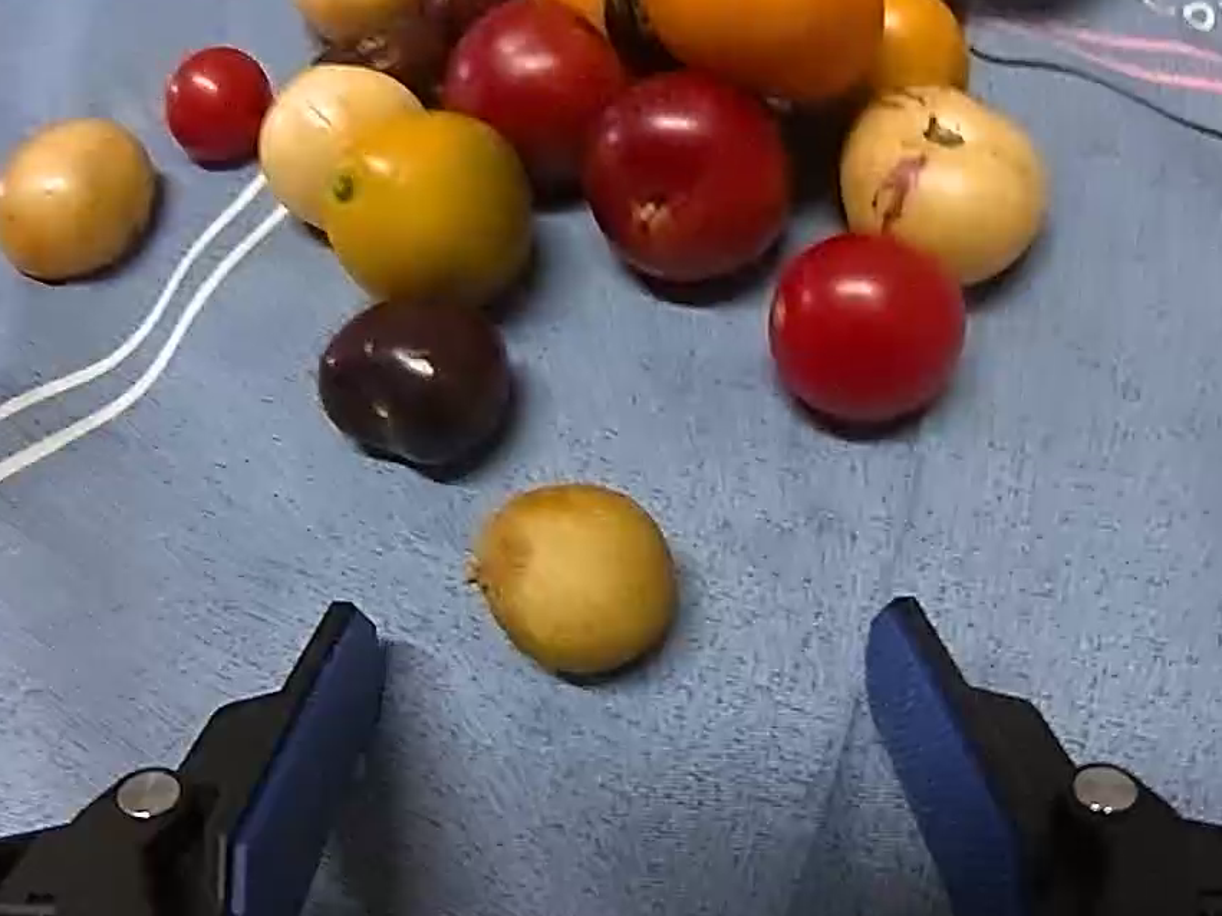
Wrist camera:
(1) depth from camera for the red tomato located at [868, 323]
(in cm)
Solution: 13.2cm.
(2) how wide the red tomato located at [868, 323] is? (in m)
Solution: 0.031m.
